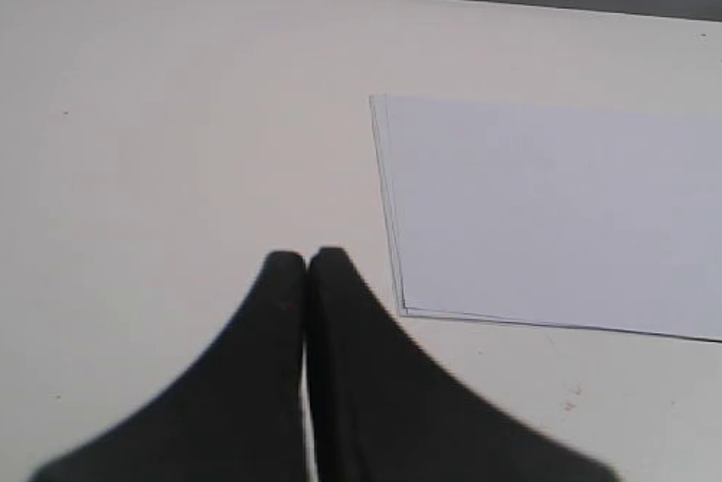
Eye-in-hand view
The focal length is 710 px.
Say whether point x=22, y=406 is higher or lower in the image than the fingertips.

lower

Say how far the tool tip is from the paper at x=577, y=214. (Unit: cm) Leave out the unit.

34.6

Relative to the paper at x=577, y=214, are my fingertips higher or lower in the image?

lower

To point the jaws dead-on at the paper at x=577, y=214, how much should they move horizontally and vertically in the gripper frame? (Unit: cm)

16.3 to the right and 11.8 down

